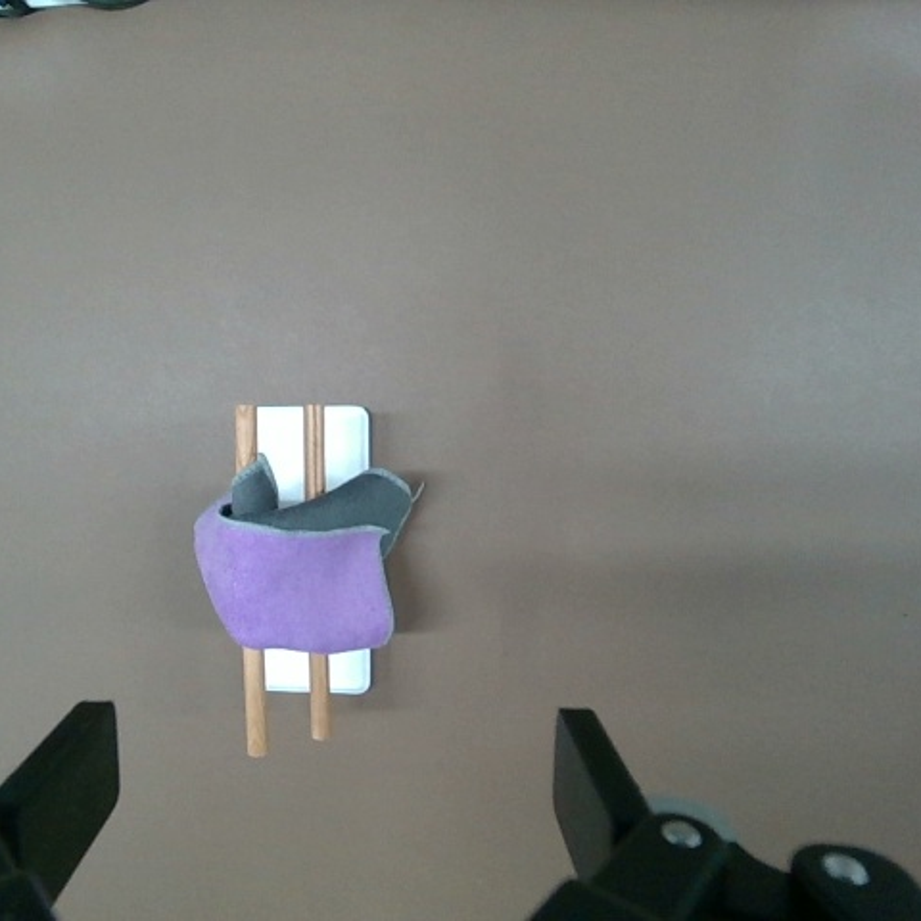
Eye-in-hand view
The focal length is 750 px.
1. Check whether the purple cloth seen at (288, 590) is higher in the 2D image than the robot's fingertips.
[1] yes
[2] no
1
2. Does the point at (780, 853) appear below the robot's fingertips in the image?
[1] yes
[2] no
1
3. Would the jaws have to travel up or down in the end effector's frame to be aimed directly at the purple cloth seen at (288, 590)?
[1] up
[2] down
2
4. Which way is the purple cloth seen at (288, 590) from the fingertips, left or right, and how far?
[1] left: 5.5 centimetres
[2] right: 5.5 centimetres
1
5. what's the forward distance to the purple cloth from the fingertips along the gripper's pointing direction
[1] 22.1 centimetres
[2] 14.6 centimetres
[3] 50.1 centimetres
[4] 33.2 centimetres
4
